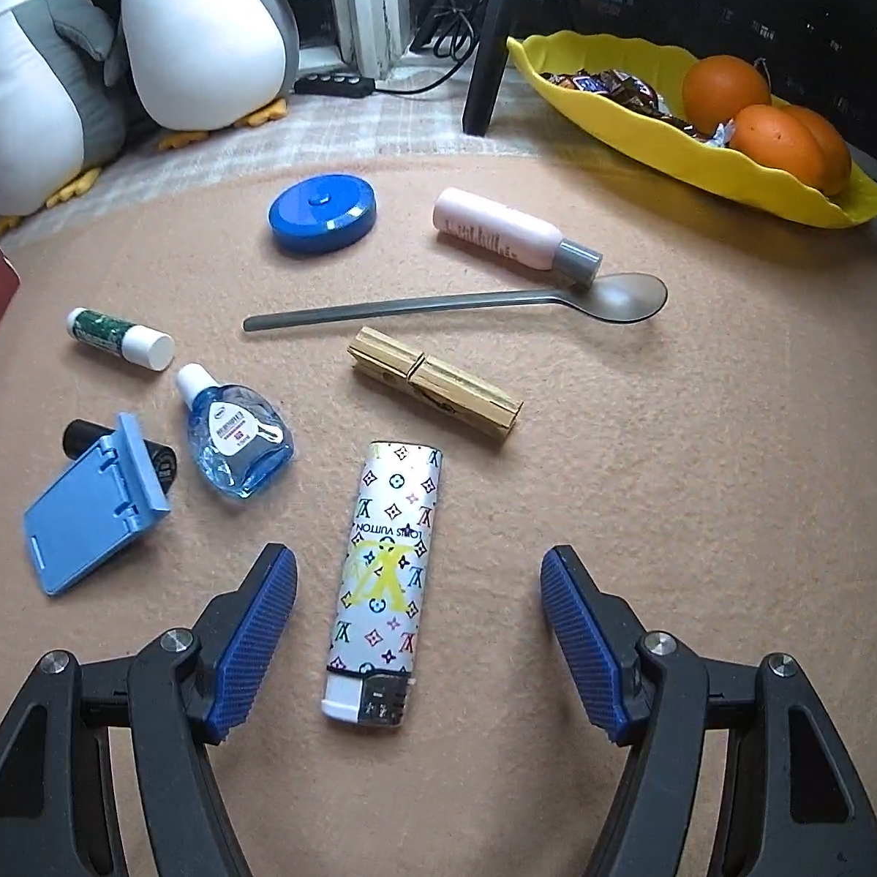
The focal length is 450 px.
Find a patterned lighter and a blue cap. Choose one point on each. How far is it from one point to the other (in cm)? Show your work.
Patterned lighter: at (388, 551), depth ≈ 11.9 cm
Blue cap: at (327, 211), depth ≈ 17.7 cm
Gap across the image ≈ 13.3 cm
Depth gap = 17.7 - 11.9 = 5.8 cm
Total distance = sqrt(gap across the image^2 + depth gap^2) = sqrt(13.3^2 + 5.8^2) = 14.5 cm
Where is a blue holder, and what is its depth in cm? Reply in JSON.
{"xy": [107, 499], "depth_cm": 12.3}
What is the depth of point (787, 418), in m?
0.14
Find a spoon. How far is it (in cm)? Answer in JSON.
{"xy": [619, 297], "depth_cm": 15.3}
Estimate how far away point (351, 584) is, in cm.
11.7
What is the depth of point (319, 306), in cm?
17.0
